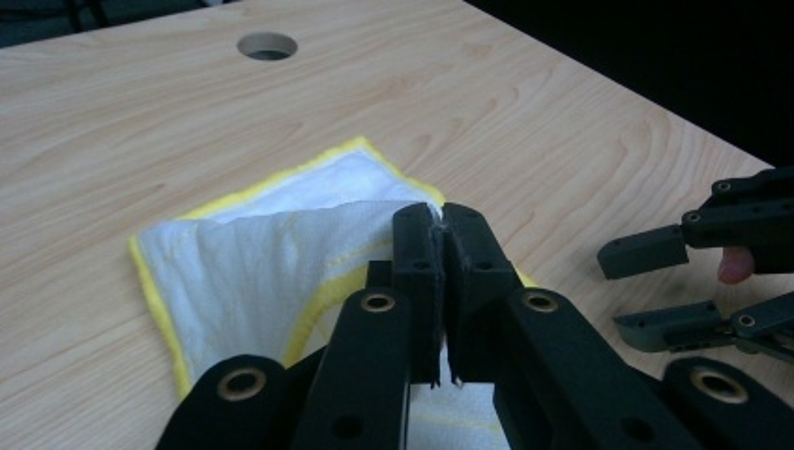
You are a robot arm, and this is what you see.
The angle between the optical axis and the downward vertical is 41°.
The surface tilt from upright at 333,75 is 90°.
